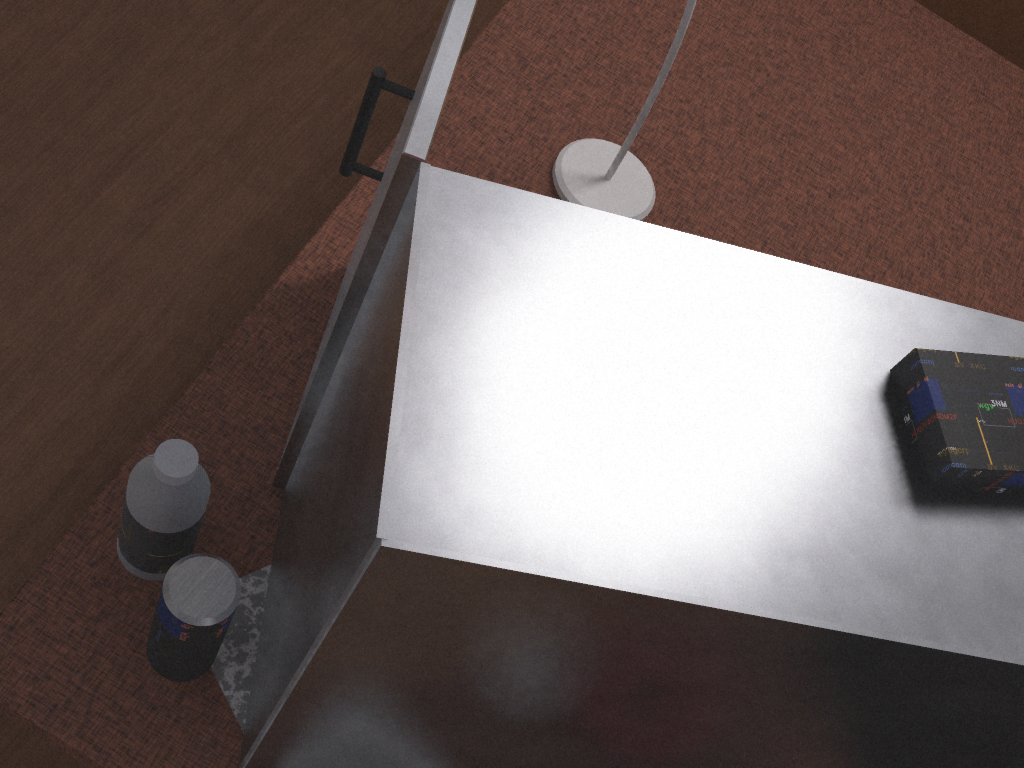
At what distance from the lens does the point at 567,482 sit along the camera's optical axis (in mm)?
644

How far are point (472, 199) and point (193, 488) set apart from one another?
0.334 m

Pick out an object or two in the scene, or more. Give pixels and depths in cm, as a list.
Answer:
- can (192, 616): 86.4 cm

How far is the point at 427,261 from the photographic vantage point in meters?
0.685

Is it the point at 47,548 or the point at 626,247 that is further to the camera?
the point at 47,548

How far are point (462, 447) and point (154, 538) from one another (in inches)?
15.45

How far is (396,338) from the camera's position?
665 mm

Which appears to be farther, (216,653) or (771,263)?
(216,653)

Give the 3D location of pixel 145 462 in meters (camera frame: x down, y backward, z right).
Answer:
(0.056, -0.918, -0.263)

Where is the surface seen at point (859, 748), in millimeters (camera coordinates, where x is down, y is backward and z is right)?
(233, -819, 222)

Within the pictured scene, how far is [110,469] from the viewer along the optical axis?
6.172ft

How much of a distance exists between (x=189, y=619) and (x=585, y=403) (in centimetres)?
35.3

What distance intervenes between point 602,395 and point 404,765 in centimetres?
37.2

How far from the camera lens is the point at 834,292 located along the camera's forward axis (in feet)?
2.537

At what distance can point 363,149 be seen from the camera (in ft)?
7.679

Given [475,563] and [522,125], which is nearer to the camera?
[475,563]

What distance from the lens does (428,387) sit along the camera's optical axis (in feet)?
2.118

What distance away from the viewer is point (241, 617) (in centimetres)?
101.3
